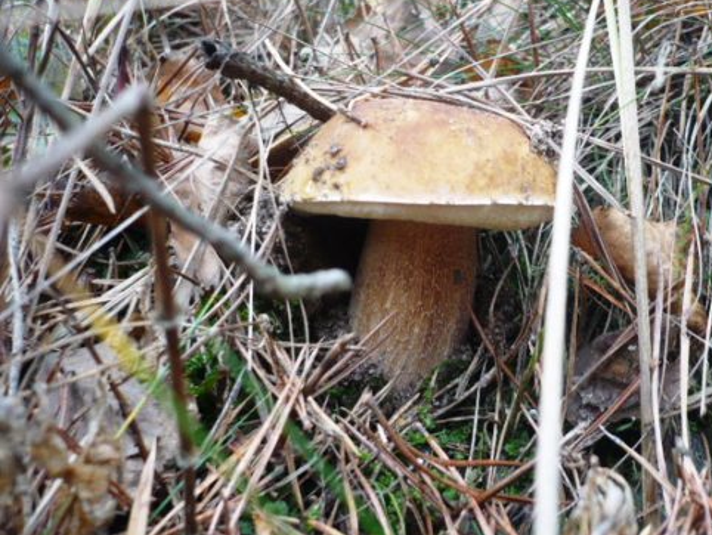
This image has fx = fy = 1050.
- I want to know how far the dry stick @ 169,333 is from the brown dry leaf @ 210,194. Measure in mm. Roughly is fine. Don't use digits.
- one hundred thirty-two millimetres
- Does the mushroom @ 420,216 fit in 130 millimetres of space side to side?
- yes
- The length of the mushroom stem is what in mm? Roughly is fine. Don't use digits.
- fifty-eight millimetres
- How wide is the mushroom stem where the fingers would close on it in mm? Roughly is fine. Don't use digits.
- forty millimetres
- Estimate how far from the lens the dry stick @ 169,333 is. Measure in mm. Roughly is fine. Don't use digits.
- two hundred forty-two millimetres
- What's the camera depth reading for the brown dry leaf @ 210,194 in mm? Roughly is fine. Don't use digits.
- three hundred sixty-eight millimetres
